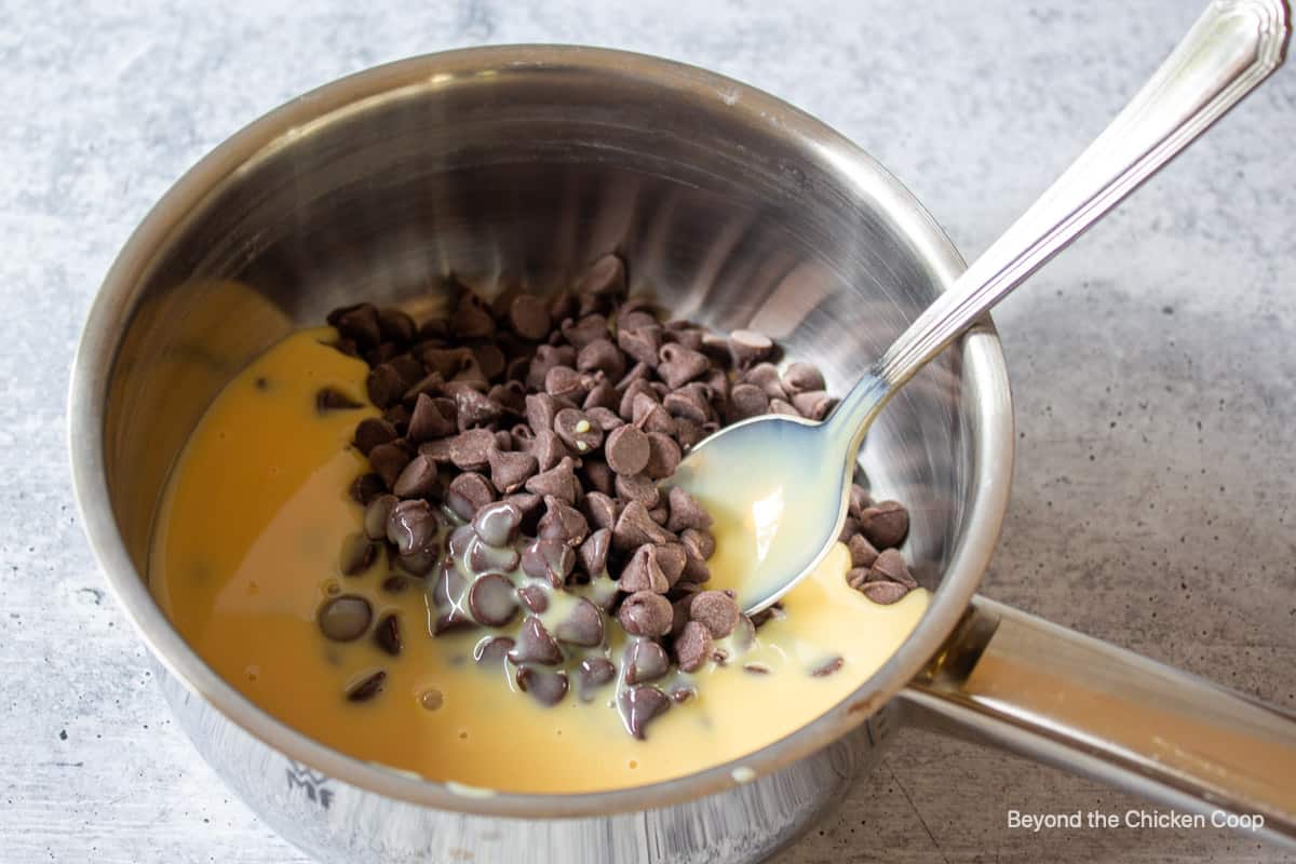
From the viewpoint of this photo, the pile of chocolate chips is 38.2 centimeters away.
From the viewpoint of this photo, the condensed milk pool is 36.0 centimeters away.
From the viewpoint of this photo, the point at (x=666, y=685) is 36.4 centimeters away.
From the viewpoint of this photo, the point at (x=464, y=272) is 43.1 centimeters away.
